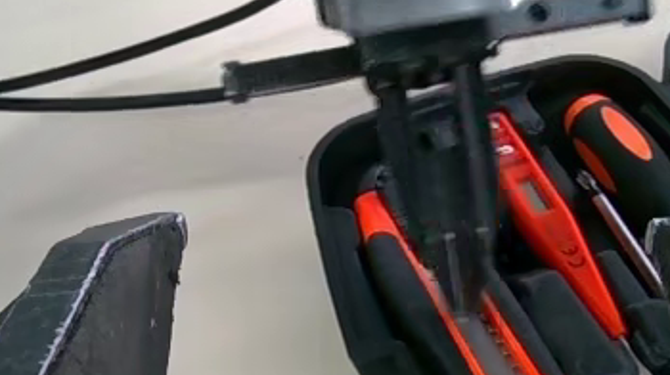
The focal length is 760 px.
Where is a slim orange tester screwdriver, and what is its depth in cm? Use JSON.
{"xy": [538, 242], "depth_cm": 25.3}
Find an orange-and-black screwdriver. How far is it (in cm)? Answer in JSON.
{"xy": [609, 132], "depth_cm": 27.7}
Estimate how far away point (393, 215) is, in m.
0.264
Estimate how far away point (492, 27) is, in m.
0.177
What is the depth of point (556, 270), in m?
0.247
